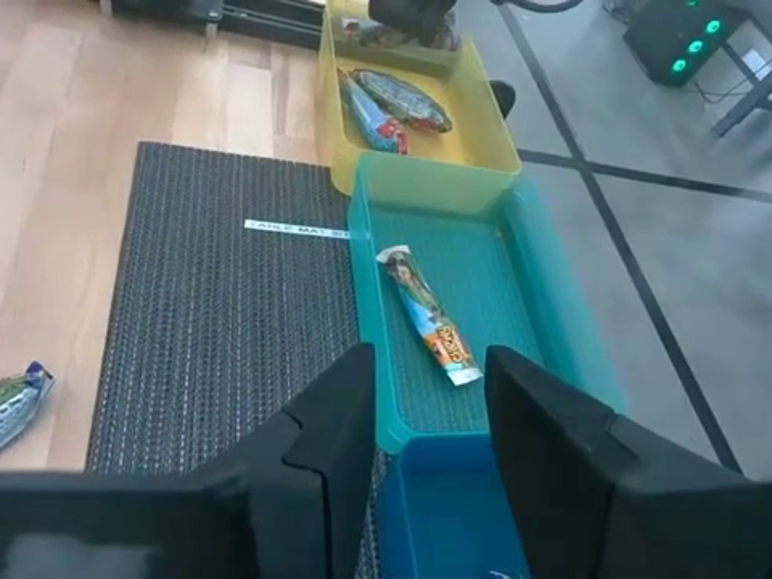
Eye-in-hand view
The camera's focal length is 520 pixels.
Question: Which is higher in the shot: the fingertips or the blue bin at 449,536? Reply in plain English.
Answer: In the shot, the fingertips appear higher than the blue bin at 449,536.

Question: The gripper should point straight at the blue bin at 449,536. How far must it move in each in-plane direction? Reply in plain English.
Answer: Just 3.5 cm to the right and 23.0 cm down.

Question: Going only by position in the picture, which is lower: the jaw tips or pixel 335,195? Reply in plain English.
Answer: In the picture, the jaw tips appear lower than pixel 335,195.

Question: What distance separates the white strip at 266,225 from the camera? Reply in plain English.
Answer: It's roughly 46.2 cm from the lens.

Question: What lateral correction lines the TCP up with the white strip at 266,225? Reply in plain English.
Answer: My estimate is 11.5 cm to the left.

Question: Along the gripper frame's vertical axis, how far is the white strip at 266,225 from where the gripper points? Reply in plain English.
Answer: The gripper's vertical error to the white strip at 266,225, expressed in its own frame, is 5.4 cm down.

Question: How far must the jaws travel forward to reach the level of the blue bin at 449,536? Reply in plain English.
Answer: 17.8 cm along the approach axis.

